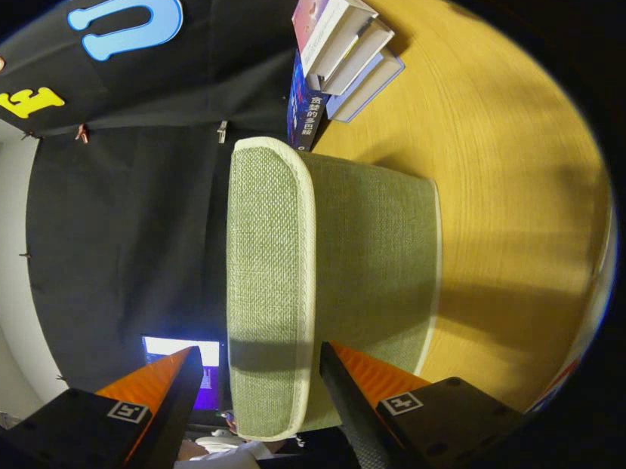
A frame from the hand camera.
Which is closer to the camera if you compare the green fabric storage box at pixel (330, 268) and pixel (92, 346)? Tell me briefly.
Looks like the green fabric storage box at pixel (330, 268).
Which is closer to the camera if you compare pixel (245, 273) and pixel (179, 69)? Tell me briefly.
Looks like pixel (245, 273).
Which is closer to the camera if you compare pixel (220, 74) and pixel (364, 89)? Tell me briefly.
Looks like pixel (364, 89).
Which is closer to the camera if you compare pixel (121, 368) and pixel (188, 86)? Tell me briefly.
Looks like pixel (188, 86).
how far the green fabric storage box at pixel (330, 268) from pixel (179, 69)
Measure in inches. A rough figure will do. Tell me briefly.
38 inches
